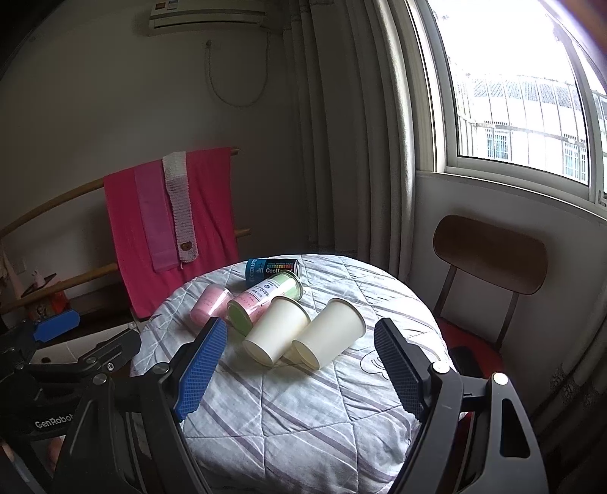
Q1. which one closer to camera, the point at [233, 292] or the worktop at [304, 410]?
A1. the worktop at [304, 410]

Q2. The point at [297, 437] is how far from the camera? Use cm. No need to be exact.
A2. 20 cm

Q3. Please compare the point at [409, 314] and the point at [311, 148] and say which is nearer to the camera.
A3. the point at [409, 314]

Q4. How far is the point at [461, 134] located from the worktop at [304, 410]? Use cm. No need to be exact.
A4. 110 cm

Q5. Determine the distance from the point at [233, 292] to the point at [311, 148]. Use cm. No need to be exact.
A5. 104 cm

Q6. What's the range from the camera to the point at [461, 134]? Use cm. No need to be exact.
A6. 71 cm

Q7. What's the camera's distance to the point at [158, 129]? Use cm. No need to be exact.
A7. 108 cm

